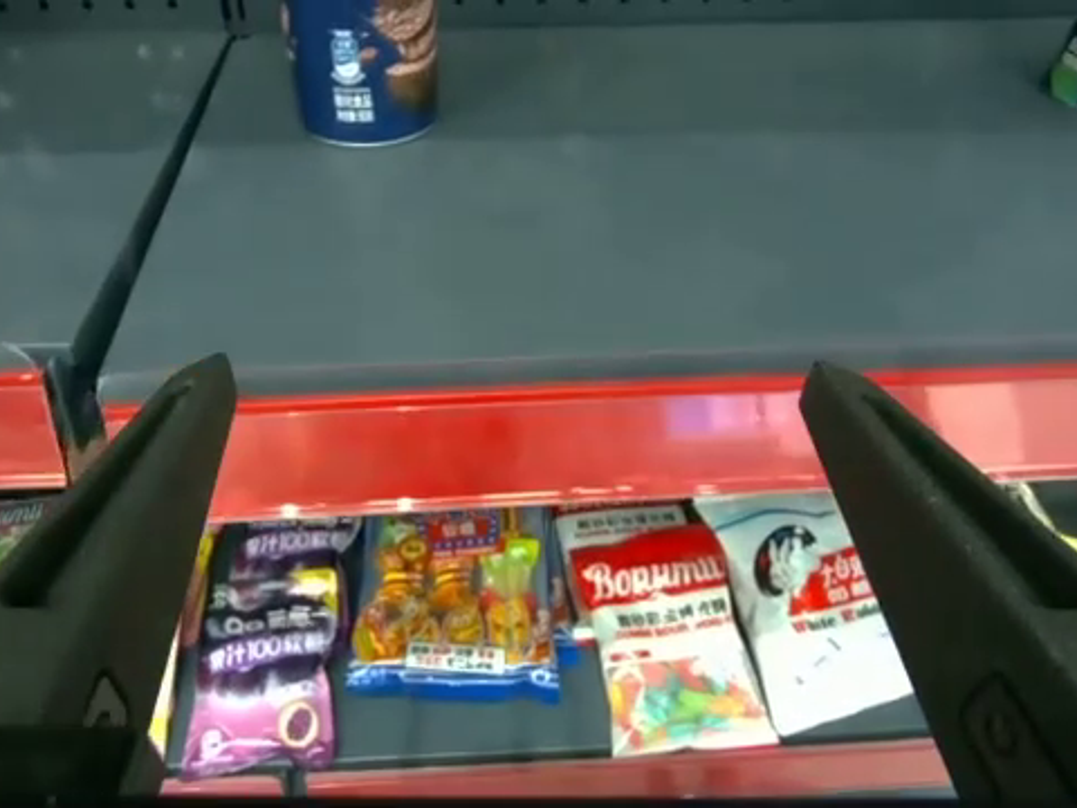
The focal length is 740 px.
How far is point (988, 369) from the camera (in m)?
0.241
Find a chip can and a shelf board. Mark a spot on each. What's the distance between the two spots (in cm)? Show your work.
Chip can: pixel (362, 43), depth ≈ 29.7 cm
Shelf board: pixel (696, 200), depth ≈ 30.3 cm
Offset in the image plane ≈ 15.1 cm
Depth offset = 30.3 - 29.7 = 0.6 cm
Straight-line distance = sqrt(offset in the image plane^2 + depth offset^2) = sqrt(15.1^2 + 0.6^2) = 15.1 cm
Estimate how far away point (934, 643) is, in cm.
9.4
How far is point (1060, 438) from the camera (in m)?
0.247
